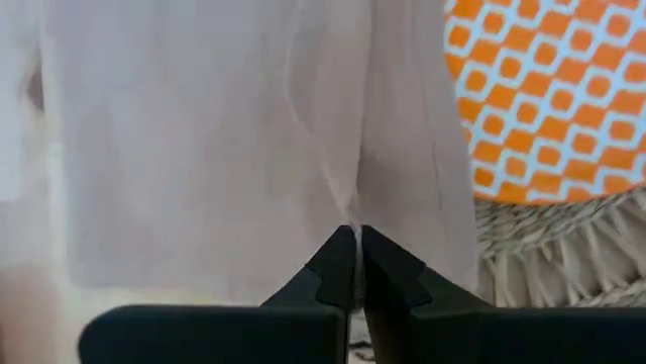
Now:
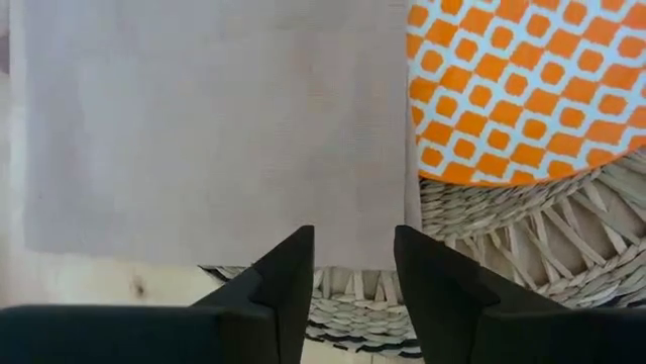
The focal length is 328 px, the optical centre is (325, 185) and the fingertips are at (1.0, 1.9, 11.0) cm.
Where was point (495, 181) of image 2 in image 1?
[550, 199]
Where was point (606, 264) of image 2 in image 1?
out of view
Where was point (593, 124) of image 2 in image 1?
[644, 136]
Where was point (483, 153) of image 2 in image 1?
[535, 170]
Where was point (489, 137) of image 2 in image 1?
[538, 153]
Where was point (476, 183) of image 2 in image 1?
[532, 202]
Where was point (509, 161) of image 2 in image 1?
[562, 177]
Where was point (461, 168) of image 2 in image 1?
[515, 187]
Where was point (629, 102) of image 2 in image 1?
out of view
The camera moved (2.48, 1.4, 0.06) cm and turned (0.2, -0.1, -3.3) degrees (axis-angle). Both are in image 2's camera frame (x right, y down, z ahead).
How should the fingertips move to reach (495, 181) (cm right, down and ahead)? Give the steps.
Match in image 1: (550, 199)
Lens distortion: small
With the camera's turn undone = (550, 199) rotated by (-0.2, 0.1, 3.3) degrees = (550, 213)
Parallax in x = 550 - 495 = 55 px
Pixels from centre = 550 - 325 = 225 px
Depth = (focal length · move right - pixels from centre · move ahead) / parallax = (328 · 2.48 - 225 · 0.06) / 55 = (813.44 - 13.5) / 55 = 799.94 / 55 = 14.5 cm
Right of the camera = (x - centre x) · depth / focal length = (495 - 325) · 14.5 / 328 = 7.5 cm
Down from the camera = (y - centre y) · depth / focal length = (181 - 185) · 14.5 / 328 = -0.2 cm
Offset = (right, down, depth) - fingertips = (7.5, -0.2, 14.5) - (1.0, 1.9, 11.0) = (6.5, -2.1, 3.5) cm
Would the fingertips close on that exact spot? no
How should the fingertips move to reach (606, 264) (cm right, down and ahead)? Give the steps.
Match in image 1: out of view, so can't triangulate
Estimated depth ≈ 15.7 cm
Right of the camera ≈ 13.6 cm
Down from the camera ≈ 3.8 cm
Offset = (right, down, depth) - fingertips = (13.6, 3.8, 15.7) - (1.0, 1.9, 11.0) = (12.6, 1.9, 4.7) cm
Would the fingertips close on that exact spot? no
